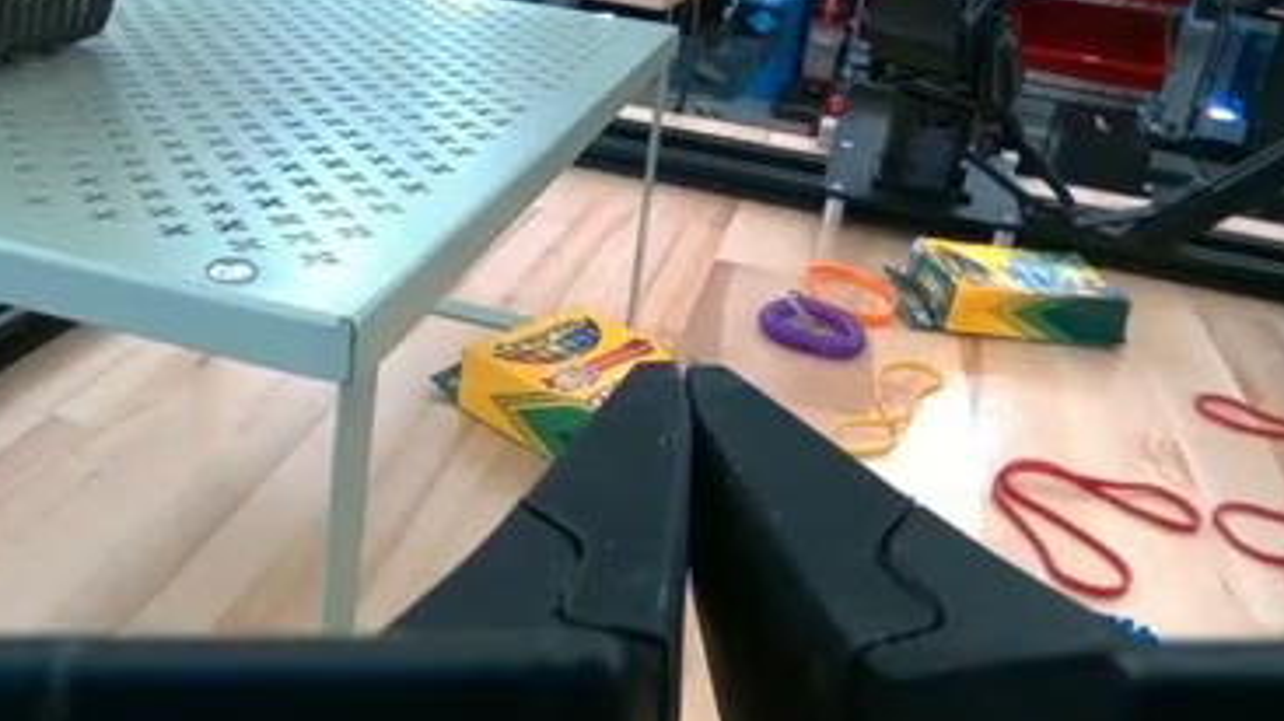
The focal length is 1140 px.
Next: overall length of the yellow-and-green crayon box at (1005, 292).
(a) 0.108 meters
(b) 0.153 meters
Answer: (a)
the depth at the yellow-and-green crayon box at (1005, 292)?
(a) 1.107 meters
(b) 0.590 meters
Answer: (b)
